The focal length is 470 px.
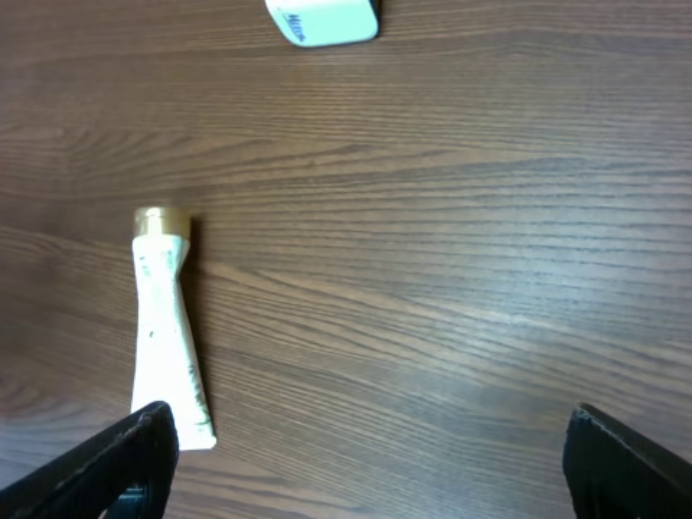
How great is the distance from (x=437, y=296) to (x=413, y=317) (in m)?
0.026

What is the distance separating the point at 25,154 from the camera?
567mm

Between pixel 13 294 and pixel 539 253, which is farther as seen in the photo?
pixel 13 294

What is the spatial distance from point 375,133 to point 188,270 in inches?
8.59

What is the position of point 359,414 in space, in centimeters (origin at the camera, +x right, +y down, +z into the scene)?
(1.1, 12.2, 36.9)

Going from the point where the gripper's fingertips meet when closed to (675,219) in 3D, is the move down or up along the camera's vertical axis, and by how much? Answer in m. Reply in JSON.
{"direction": "up", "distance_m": 0.061}

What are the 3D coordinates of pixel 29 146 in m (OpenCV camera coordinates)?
(-0.375, -0.134, 0.568)

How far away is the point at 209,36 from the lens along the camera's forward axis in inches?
19.07

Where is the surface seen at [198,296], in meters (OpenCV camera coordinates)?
(-0.137, 0.034, 0.444)

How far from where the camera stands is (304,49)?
437 mm

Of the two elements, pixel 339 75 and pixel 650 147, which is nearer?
pixel 650 147

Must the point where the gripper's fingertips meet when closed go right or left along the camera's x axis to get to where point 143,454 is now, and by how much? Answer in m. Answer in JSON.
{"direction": "left", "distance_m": 0.040}

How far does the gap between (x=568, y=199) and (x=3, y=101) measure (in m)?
0.666

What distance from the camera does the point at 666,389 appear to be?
0.292m

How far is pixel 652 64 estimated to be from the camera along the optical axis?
12.66 inches

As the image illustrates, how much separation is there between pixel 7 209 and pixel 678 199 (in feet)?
2.218

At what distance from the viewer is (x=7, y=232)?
559mm

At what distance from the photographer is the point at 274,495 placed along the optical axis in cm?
38.7

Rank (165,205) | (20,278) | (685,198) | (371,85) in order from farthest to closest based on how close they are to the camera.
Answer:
(20,278)
(165,205)
(371,85)
(685,198)

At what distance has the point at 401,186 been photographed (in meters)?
0.381

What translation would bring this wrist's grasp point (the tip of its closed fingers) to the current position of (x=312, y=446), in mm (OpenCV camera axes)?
(-31, 117, 286)

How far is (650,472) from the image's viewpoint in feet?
0.210

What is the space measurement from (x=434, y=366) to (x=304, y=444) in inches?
4.97

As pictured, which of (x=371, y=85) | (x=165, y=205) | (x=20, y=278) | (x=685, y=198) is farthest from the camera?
(x=20, y=278)

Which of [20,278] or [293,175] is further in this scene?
[20,278]

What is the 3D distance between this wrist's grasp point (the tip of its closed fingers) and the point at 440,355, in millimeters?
268

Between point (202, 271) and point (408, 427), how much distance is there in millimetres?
235
